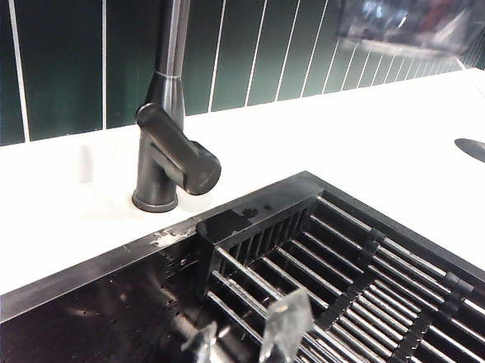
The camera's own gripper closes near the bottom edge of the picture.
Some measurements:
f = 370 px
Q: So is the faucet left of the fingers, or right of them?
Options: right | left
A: left
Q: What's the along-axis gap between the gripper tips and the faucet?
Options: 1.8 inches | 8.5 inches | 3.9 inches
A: 8.5 inches
